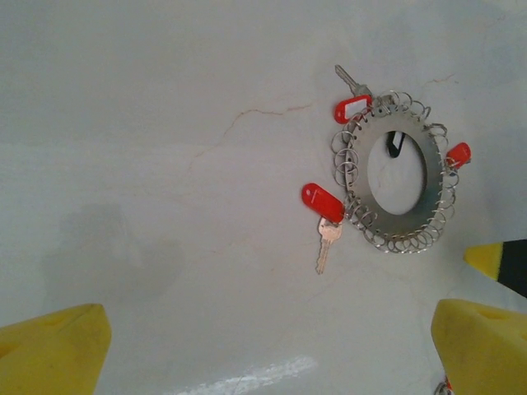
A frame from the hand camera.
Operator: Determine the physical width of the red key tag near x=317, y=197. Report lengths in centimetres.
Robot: 2.1
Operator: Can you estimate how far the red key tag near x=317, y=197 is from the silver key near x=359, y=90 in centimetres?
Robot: 12.4
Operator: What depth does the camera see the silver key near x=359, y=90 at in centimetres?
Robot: 32.1
